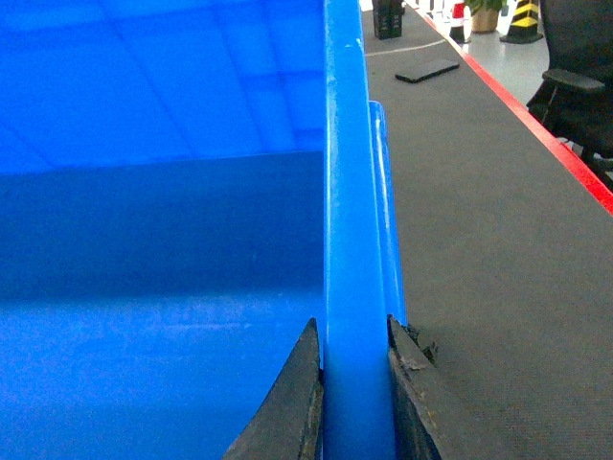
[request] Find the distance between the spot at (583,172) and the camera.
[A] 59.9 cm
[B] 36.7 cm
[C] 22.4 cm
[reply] A
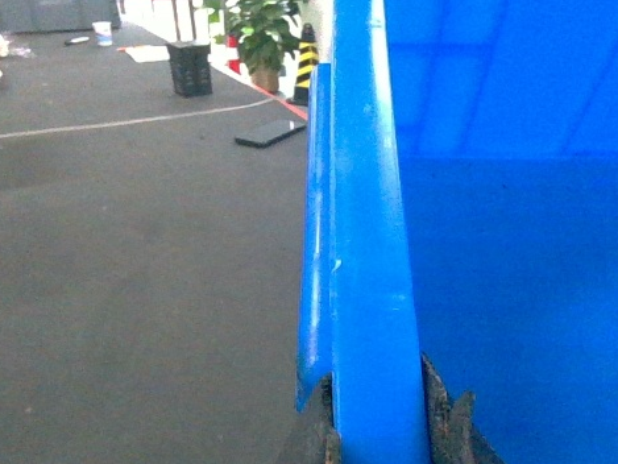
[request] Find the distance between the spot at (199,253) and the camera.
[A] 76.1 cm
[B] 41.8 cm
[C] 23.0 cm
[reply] A
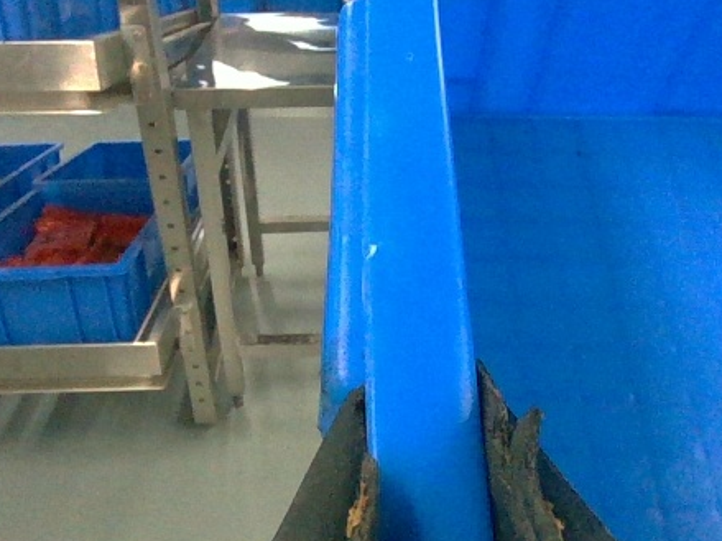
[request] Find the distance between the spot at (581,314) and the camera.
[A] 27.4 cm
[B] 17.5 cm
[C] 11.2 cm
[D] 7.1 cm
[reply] A
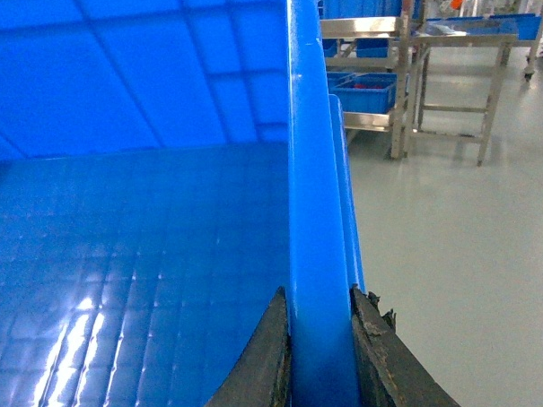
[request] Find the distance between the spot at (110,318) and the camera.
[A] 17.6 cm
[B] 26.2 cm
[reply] B
